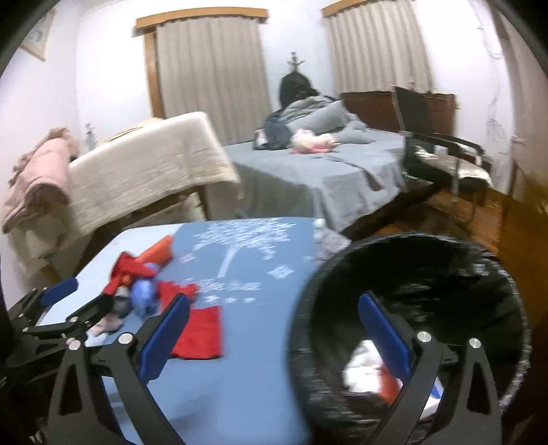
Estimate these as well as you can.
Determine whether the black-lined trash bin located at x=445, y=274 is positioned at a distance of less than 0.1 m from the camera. no
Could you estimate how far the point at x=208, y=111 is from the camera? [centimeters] Maybe 225.8 cm.
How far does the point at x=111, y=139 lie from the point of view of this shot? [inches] 24.5 in, roughly.
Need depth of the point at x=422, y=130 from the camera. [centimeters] Roughly 99.4 cm.
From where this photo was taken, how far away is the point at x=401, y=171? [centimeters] About 109.8 cm from the camera.
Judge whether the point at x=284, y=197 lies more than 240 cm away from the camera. no
